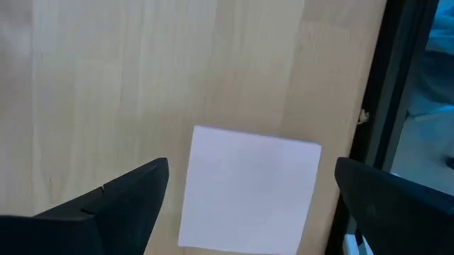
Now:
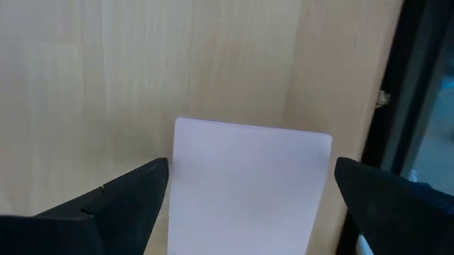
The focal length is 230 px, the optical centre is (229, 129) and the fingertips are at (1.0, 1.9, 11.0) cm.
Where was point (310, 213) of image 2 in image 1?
[301, 213]
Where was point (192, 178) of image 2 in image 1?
[205, 177]
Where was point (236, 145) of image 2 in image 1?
[242, 150]
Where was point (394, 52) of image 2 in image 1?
[371, 79]
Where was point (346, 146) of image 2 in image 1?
[333, 155]
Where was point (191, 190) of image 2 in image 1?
[203, 188]
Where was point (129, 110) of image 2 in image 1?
[155, 117]
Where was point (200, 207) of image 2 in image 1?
[210, 203]
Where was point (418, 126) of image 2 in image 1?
[391, 140]
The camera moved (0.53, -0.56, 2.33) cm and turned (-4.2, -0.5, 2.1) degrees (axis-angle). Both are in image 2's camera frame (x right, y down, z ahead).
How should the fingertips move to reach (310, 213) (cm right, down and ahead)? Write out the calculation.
Match in image 1: (301, 213)
Lens distortion: small
Without the rotation = (301, 213) rotated by (4.2, 0.5, -2.1) degrees = (304, 192)
Shift in y = 192 − 213 = -21 px
Pixels from centre = 192 − 129 = 63 px
Depth = (focal length × move down − pixels from centre × move ahead) / shift = (230 × (-0.56) − 63 × 2.33) / (-21) = (-128.8 − 146.79) / (-21) = -275.59 / (-21) = 13.1 cm
Right of the camera = (x − centre x) × depth / focal length = (310 − 229) × 13.1 / 230 = 4.6 cm
Down from the camera = (y − centre y) × depth / focal length = (213 − 129) × 13.1 / 230 = 4.8 cm
Offset = (right, down, depth) − fingertips = (4.6, 4.8, 13.1) − (1.0, 1.9, 11.0) = (3.6, 2.9, 2.1) cm
Between the fingers? no
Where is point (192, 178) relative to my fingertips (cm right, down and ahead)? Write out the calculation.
Match in image 1: (205, 177)
Lens distortion: small
Without the rotation = (205, 177) rotated by (4.2, 0.5, -2.1) degrees = (209, 160)
Shift in y = 160 − 178 = -18 px
Pixels from centre = 160 − 129 = 31 px
Depth = (focal length × move down − pixels from centre × move ahead) / shift = (230 × (-0.56) − 31 × 2.33) / (-18) = (-128.8 − 72.23) / (-18) = -201.03 / (-18) = 11.2 cm
Right of the camera = (x − centre x) × depth / focal length = (192 − 229) × 11.2 / 230 = -1.8 cm
Down from the camera = (y − centre y) × depth / focal length = (178 − 129) × 11.2 / 230 = 2.4 cm
Offset = (right, down, depth) − fingertips = (-1.8, 2.4, 11.2) − (1.0, 1.9, 11.0) = (-2.8, 0.5, 0.2) cm
Between the fingers? maybe
